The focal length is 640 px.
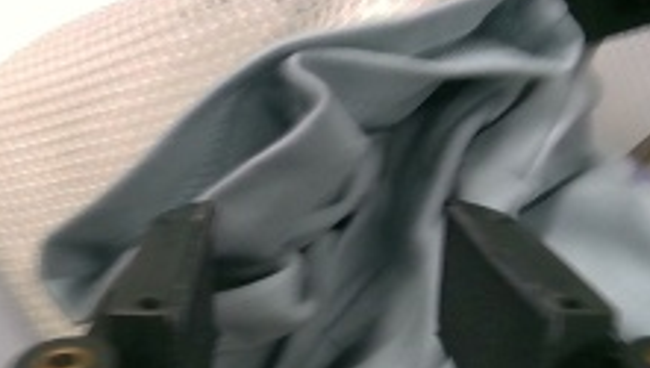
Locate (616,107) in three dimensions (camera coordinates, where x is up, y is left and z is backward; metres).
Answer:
(0.031, -0.120, -0.279)

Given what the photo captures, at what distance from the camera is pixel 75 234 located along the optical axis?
0.108m

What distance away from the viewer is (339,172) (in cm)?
10.9

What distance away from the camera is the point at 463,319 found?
0.091 m

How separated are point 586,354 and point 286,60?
0.062 m

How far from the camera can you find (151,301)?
72 mm

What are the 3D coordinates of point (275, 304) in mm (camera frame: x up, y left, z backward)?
(-20, 9, -106)

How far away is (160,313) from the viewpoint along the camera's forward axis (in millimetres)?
69

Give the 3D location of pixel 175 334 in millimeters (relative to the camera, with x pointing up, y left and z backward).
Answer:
(-17, 17, -69)

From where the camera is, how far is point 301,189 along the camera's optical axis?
0.106 meters

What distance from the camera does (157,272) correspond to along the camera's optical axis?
0.078m

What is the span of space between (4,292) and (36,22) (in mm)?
155

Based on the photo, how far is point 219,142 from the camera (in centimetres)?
10.9

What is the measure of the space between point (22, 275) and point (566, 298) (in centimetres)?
16.7

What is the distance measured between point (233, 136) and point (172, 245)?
0.099 feet

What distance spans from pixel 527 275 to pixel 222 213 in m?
0.048

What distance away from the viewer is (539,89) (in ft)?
0.518
